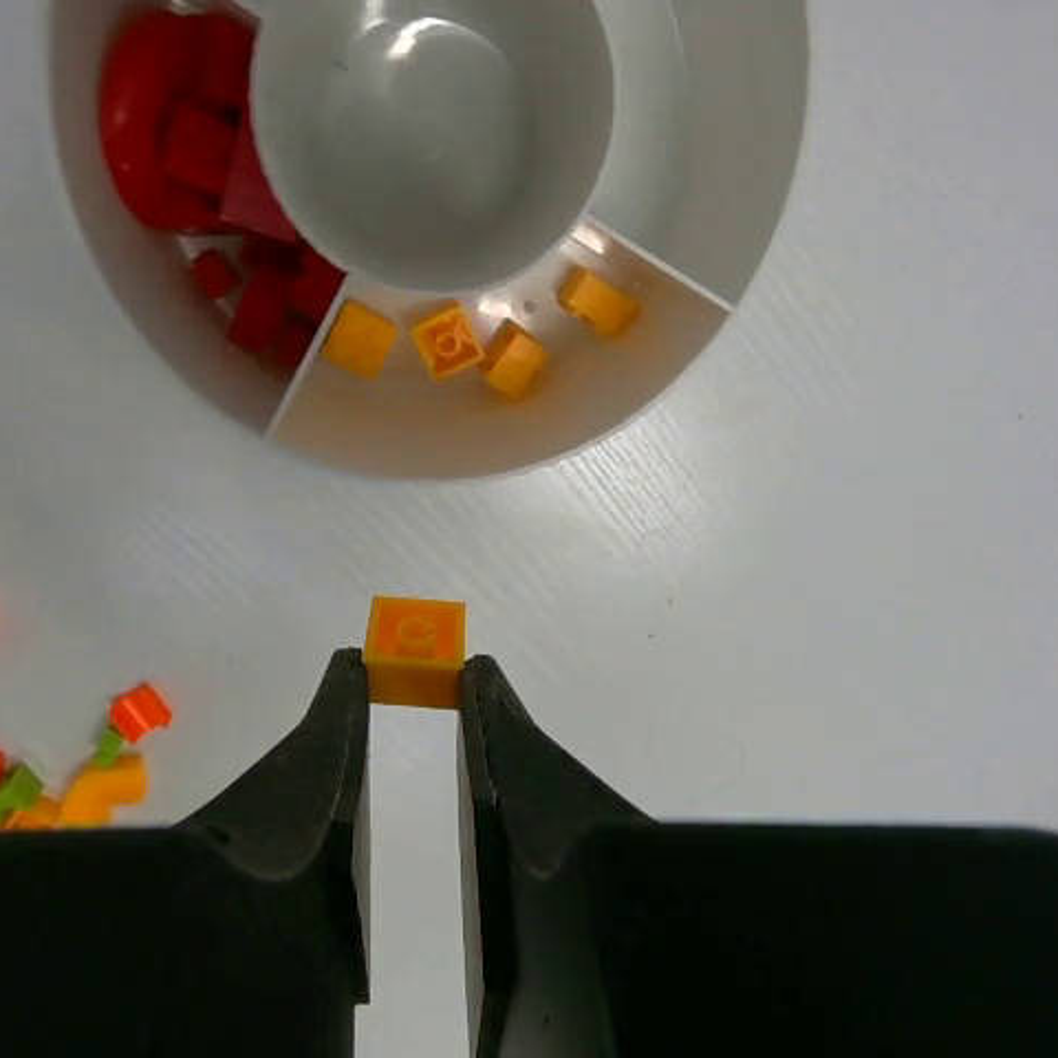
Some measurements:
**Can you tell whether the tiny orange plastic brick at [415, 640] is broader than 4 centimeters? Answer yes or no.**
No.

